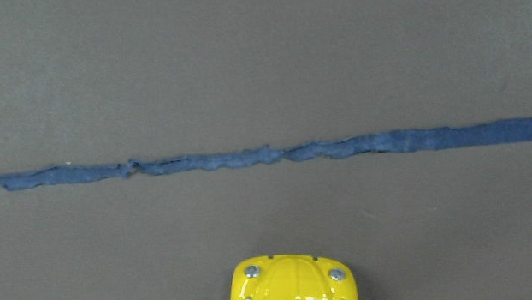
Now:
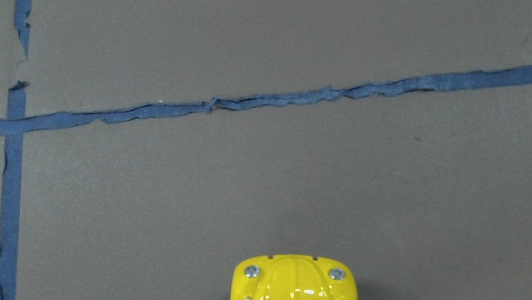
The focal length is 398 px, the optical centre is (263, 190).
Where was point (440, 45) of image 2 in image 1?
[401, 93]
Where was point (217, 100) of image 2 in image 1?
[135, 163]
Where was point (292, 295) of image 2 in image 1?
moved
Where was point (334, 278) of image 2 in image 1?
moved
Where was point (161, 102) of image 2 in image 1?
[69, 164]
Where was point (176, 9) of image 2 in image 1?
[78, 40]
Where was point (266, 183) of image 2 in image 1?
[196, 262]
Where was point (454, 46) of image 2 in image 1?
[418, 94]
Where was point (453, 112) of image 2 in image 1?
[411, 179]
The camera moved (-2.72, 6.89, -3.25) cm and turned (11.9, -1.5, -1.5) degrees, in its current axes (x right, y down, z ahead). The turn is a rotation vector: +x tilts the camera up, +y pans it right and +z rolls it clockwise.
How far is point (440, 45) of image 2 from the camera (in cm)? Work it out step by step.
Match in image 1: (401, 93)
Lens distortion: small
Without the rotation = (401, 93) rotated by (-11.9, 1.5, 1.5) degrees = (410, 181)
Shift in y = 181 - 45 = 136 px
Pixels from centre = 181 - 190 = -9 px
Depth = (focal length × move down - pixels from centre × move ahead) / shift = (398 × 6.89 - (-9) × (-3.25)) / 136 = (2742.22 - 29.25) / 136 = 2712.97 / 136 = 19.9 cm
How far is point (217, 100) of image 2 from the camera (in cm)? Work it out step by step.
Match in image 1: (135, 163)
Lens distortion: small
Without the rotation = (135, 163) rotated by (-11.9, 1.5, 1.5) degrees = (145, 243)
Shift in y = 243 - 100 = 143 px
Pixels from centre = 243 - 190 = 53 px
Depth = (focal length × move down - pixels from centre × move ahead) / shift = (398 × 6.89 - 53 × (-3.25)) / 143 = (2742.22 - (-172.25)) / 143 = 2914.47 / 143 = 20.4 cm
